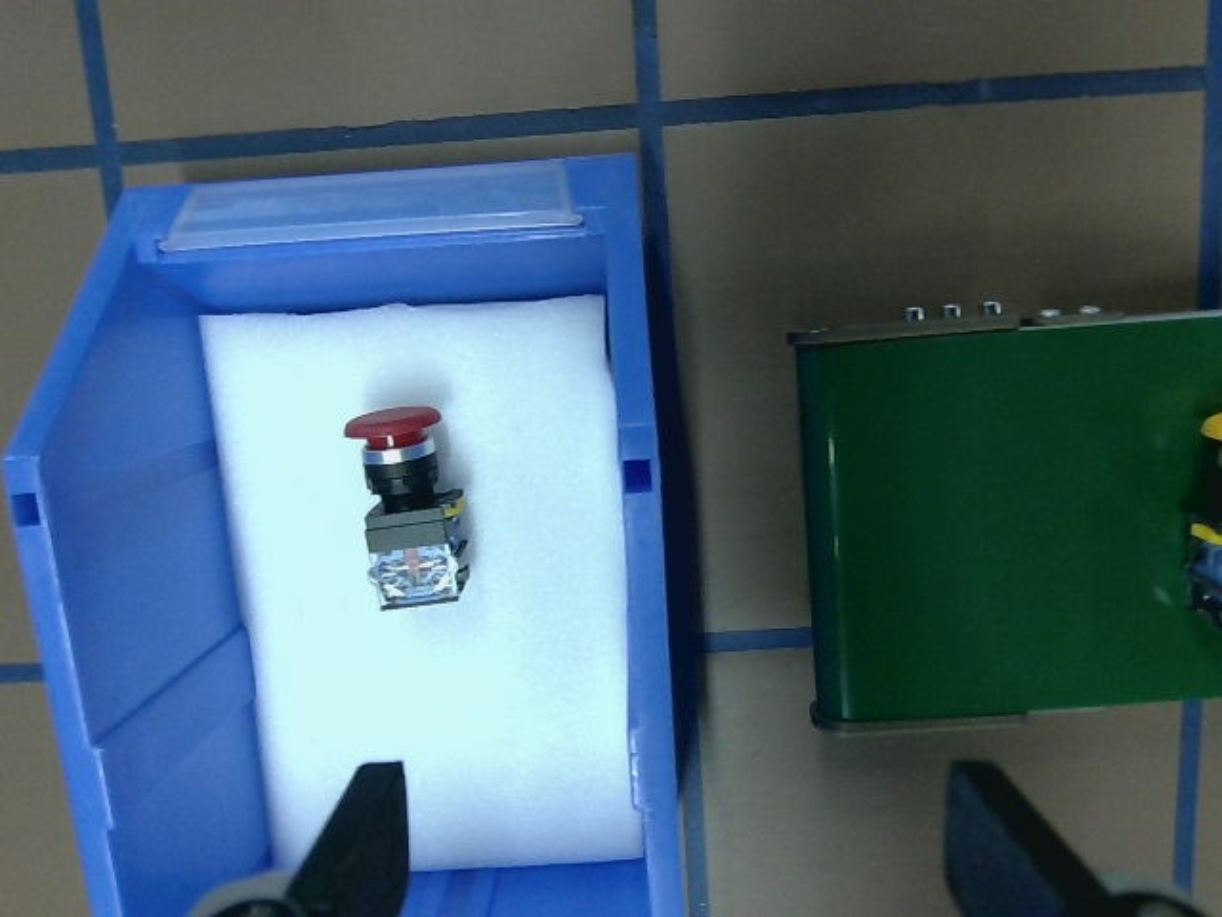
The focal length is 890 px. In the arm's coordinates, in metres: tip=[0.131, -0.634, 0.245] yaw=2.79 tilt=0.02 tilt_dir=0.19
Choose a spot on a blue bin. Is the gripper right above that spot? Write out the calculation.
Blue bin: at (650, 572)
Spot straight below the gripper: (665, 605)
Error right in the picture ≈ -0.005 m
Error up in the picture ≈ 0.011 m
Picture right, in the arm's axes = (cos(yaw), sin(yaw)) = (cos(2.79), sin(2.79)) = (-0.939, 0.344)
Picture up, in the arm's axes = (-sin(yaw), cos(yaw)) = (-0.344, -0.939)
Move = error right × picture right + error up × picture up = -0.005 × (-0.939, 0.344) + 0.011 × (-0.344, -0.939) = (0.001, -0.012) m
Target = tip + move = (0.131, -0.634) + (0.001, -0.012) = (0.132, -0.646) m
Length of the move = √(0.001² + (-0.012)²) = 0.012 m
Lined up (within 0.02 m)? 0.012 < 0.02, so yes
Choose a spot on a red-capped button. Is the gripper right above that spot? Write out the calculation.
Red-capped button: at (413, 507)
Spot straight below the gripper: (665, 605)
Error right in the picture ≈ -0.098 m
Error up in the picture ≈ 0.017 m
Picture right, in the arm's axes = (cos(yaw), sin(yaw)) = (cos(2.79), sin(2.79)) = (-0.939, 0.344)
Picture up, in the arm's axes = (-sin(yaw), cos(yaw)) = (-0.344, -0.939)
Move = error right × picture right + error up × picture up = -0.098 × (-0.939, 0.344) + 0.017 × (-0.344, -0.939) = (0.086, -0.050) m
Target = tip + move = (0.131, -0.634) + (0.086, -0.050) = (0.217, -0.684) m
Length of the move = √(0.086² + (-0.050)²) = 0.099 m
Lined up (within 0.02 m)? 0.099 ≥ 0.02, so no
